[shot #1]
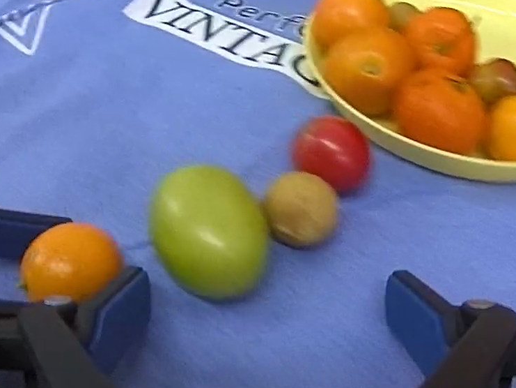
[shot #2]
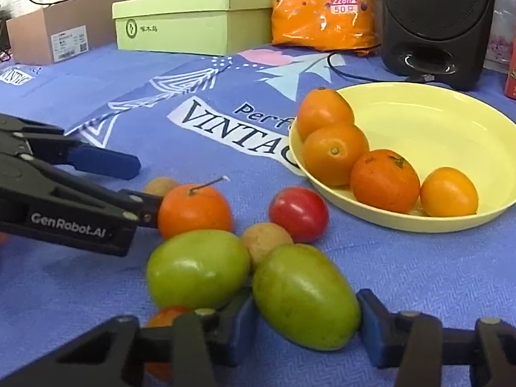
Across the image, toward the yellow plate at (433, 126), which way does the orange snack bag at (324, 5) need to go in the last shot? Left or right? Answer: Right.
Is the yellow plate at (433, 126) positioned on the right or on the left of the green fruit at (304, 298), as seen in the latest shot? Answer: Right.
